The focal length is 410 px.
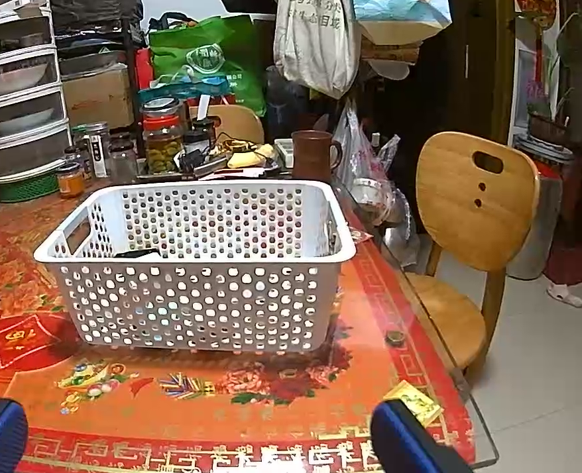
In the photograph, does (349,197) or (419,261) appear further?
(419,261)

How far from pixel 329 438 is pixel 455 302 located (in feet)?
3.074

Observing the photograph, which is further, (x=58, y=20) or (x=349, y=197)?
(x=58, y=20)

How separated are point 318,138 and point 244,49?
0.732 meters

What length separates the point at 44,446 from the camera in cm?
28.1

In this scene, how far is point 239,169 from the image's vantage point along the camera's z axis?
931mm

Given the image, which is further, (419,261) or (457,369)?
(419,261)

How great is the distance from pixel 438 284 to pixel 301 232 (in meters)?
0.820

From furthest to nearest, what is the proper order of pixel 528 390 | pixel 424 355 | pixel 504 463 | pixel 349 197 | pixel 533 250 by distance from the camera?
pixel 533 250 > pixel 528 390 > pixel 504 463 > pixel 349 197 > pixel 424 355

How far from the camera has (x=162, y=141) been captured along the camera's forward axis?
35.95 inches

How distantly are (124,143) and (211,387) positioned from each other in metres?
0.675

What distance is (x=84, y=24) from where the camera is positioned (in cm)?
114.1

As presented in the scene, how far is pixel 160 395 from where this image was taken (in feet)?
1.174

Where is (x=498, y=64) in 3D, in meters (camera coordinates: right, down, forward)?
(1.206, -0.965, 1.930)

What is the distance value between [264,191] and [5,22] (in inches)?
30.34

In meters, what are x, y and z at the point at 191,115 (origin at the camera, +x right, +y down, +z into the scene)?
(-0.333, -0.433, 1.365)

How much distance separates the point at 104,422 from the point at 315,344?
0.224m

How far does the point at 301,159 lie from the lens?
878 mm

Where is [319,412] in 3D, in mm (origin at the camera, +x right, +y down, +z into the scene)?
(32, 160, 351)

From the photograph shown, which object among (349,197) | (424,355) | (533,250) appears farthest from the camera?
(533,250)

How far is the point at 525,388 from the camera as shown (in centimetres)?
133.0

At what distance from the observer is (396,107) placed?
128.0cm

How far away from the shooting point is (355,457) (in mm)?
309
